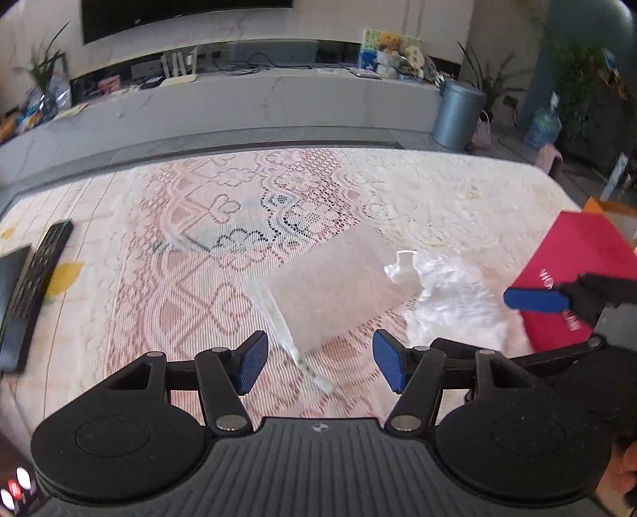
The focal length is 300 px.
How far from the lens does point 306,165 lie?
0.411m

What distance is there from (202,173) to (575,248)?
45.1 cm

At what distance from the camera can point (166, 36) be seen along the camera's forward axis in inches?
43.38

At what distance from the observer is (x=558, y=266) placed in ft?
0.659

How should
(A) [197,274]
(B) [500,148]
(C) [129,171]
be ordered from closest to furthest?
(A) [197,274]
(C) [129,171]
(B) [500,148]

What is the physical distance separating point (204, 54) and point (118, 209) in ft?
4.931

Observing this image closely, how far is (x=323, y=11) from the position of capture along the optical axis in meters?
1.194

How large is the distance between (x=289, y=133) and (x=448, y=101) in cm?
90.8

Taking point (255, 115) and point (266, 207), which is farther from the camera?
point (255, 115)

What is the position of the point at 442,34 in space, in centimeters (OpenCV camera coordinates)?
(78.1, -148.8, 133.1)

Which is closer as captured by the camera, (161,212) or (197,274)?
(197,274)

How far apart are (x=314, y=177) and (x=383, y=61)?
149.9 centimetres

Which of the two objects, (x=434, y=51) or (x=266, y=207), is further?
(x=434, y=51)

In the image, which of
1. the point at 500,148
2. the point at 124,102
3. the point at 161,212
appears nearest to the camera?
the point at 161,212

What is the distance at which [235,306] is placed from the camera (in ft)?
0.814

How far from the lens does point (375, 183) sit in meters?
0.396

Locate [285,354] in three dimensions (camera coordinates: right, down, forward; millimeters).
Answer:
(-27, 68, 223)

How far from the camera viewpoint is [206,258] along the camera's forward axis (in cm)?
28.2

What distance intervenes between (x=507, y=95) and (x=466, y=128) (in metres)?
0.875

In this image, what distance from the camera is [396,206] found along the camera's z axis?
1.193ft

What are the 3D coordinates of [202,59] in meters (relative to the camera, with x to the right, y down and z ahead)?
(-0.664, -1.175, 1.272)

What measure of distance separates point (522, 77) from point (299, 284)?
253.3 centimetres

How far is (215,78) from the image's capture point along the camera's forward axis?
1210 mm
